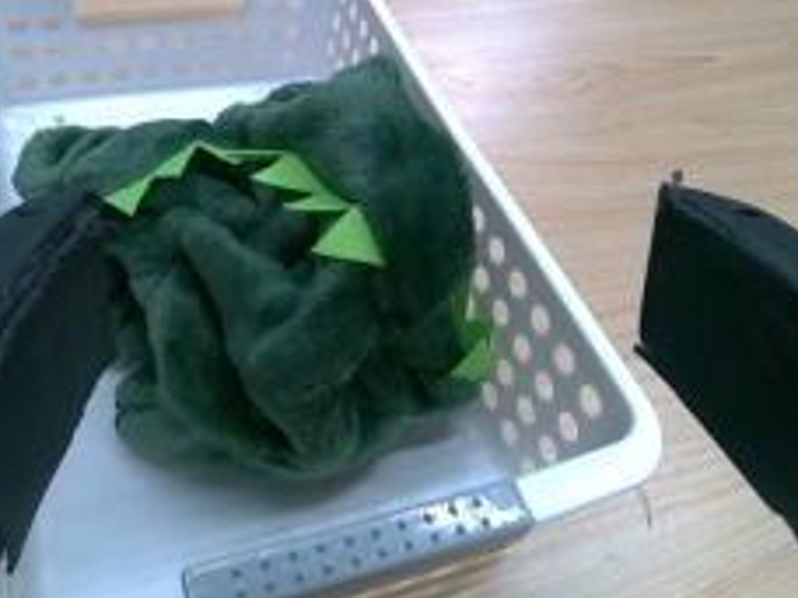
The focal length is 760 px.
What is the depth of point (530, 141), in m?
0.384
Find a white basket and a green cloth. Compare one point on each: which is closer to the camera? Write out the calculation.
White basket: pixel (152, 536), depth ≈ 23.1 cm
Green cloth: pixel (288, 347), depth ≈ 19.0 cm
Comparison: 19.0 < 23.1
Closer to the camera: green cloth
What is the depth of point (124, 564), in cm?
22.5
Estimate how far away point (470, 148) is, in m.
0.261
